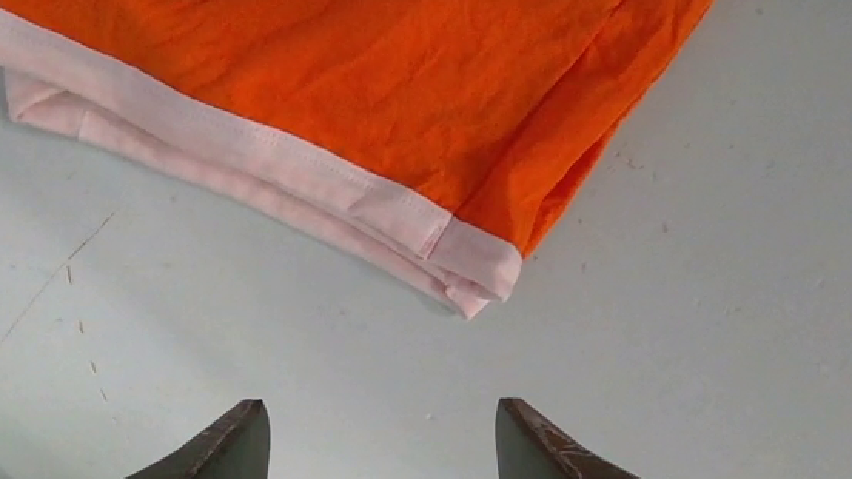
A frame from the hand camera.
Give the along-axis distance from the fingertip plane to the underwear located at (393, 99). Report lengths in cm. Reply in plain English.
Looking down the gripper's axis, the fingertips are behind the underwear located at (393, 99) by 12.6 cm.
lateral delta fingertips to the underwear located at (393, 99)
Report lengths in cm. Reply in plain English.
With respect to the gripper tips, the lateral displacement of the underwear located at (393, 99) is 0.4 cm right.
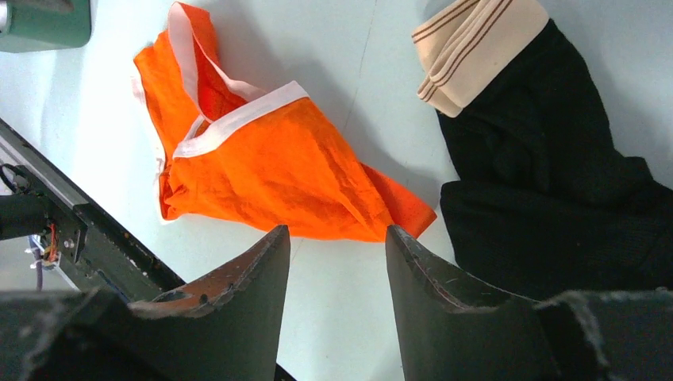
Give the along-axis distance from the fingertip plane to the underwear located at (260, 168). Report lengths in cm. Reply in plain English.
Looking down the gripper's axis, the fingertips are behind the underwear located at (260, 168) by 11.7 cm.
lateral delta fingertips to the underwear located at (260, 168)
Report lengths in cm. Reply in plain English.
With respect to the gripper tips, the lateral displacement of the underwear located at (260, 168) is 6.6 cm left.
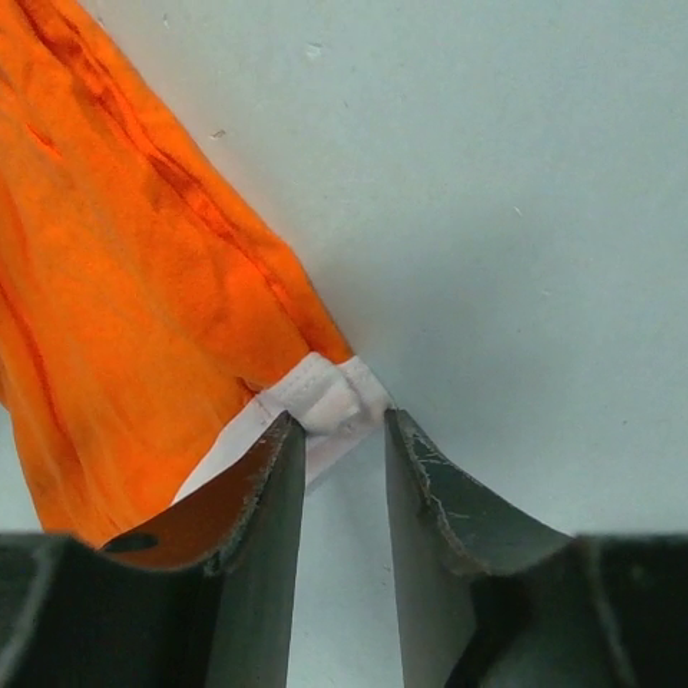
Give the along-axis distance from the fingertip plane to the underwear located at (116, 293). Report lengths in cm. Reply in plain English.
Looking down the gripper's axis, the fingertips are behind the underwear located at (116, 293) by 3.5 cm.
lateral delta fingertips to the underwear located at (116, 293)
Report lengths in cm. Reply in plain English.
With respect to the gripper tips, the lateral displacement of the underwear located at (116, 293) is 6.1 cm left.
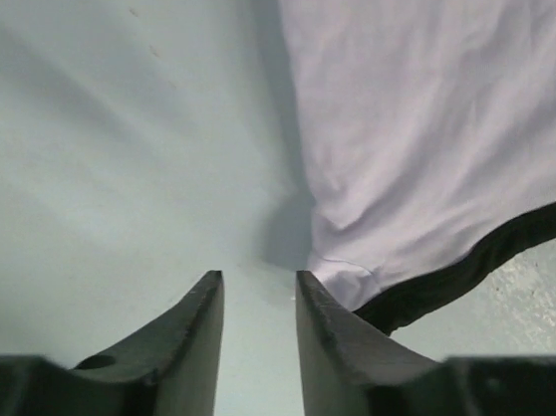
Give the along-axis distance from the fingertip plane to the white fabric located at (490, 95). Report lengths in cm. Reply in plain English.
Looking down the gripper's axis, the fingertips are behind the white fabric located at (490, 95) by 7.4 cm.
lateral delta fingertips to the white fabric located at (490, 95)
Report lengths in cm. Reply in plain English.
With respect to the gripper tips, the lateral displacement of the white fabric located at (490, 95) is 9.7 cm right.
